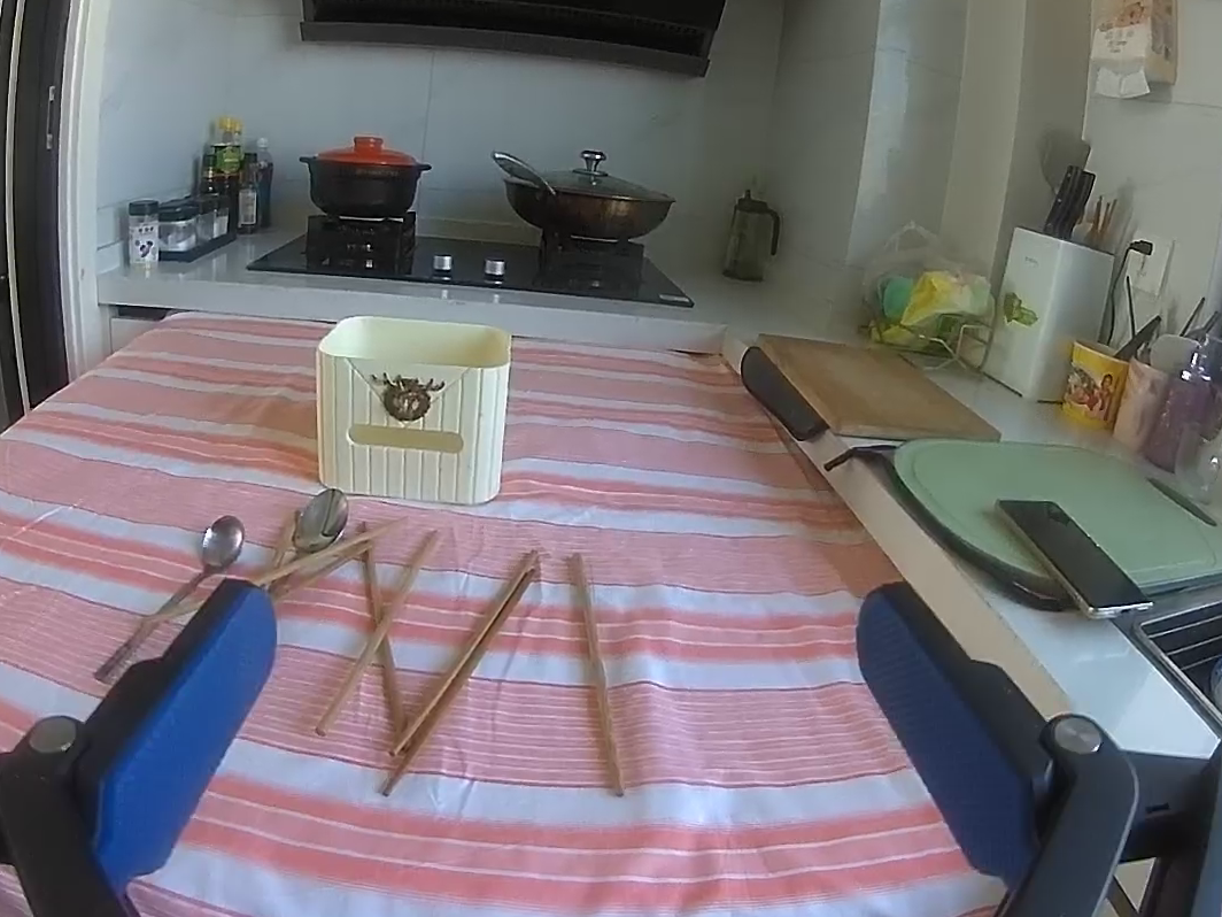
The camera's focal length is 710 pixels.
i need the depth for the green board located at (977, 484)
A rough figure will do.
56 centimeters
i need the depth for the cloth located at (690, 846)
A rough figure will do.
29 centimeters
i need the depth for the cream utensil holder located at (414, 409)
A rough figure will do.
56 centimeters
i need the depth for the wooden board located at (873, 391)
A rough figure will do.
77 centimeters
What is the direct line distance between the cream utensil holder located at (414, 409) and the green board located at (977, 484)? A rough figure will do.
50 centimeters
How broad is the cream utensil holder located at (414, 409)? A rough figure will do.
16 centimeters
